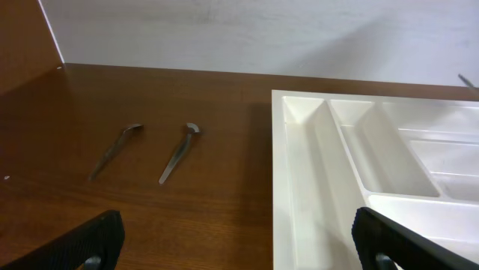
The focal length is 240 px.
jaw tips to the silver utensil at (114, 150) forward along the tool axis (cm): 25.1
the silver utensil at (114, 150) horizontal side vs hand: left
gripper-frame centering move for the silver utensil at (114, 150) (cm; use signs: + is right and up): [-19.3, -11.1]
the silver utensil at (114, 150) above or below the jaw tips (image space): above
